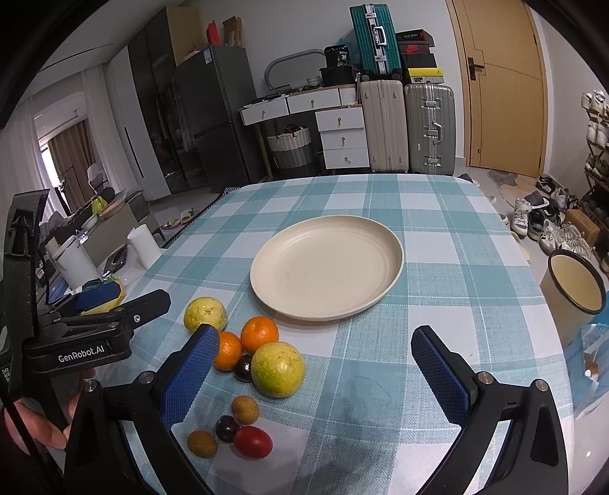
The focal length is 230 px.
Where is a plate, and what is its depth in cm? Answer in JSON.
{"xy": [324, 269], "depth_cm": 32.6}
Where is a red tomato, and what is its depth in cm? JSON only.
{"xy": [252, 442], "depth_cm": 14.2}
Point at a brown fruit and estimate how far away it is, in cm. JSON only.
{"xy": [246, 411], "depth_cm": 17.0}
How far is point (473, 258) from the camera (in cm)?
29.0
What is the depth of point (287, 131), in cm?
180.6
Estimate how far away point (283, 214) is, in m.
0.487
